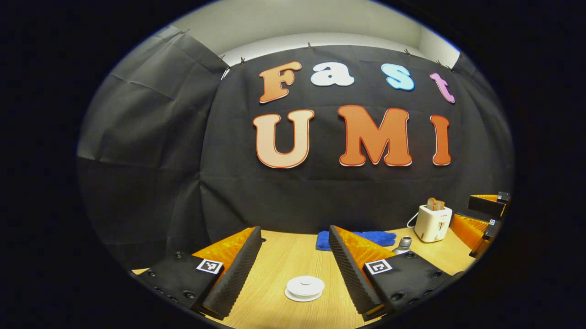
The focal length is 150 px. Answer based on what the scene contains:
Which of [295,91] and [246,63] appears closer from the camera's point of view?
[295,91]

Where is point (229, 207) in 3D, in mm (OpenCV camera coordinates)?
(-365, 263, 748)

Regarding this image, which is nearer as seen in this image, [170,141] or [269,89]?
[170,141]

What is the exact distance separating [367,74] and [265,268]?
1132 millimetres

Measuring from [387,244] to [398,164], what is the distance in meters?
0.412

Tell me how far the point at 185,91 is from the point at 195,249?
3.281ft

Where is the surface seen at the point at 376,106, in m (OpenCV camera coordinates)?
(0.411, -0.339, 0.583)

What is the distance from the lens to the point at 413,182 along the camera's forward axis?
0.536 meters

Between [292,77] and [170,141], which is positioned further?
[292,77]

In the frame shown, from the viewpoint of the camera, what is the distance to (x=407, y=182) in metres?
0.549

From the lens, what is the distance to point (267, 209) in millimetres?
738

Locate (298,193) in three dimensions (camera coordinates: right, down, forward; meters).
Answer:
(0.024, 0.149, 0.697)

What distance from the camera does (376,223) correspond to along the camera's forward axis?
0.603 metres

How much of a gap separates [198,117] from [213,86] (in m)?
0.332

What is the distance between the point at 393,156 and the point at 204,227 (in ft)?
3.599

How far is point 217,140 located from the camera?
76.8cm

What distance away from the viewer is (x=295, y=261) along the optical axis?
1.414 ft

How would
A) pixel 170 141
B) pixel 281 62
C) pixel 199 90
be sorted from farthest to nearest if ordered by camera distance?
pixel 281 62, pixel 199 90, pixel 170 141

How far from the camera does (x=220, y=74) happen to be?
2.703ft

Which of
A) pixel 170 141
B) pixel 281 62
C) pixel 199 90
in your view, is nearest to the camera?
pixel 170 141

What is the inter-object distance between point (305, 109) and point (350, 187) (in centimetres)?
48.3

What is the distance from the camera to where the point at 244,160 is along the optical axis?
756 mm

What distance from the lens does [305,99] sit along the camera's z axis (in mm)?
691
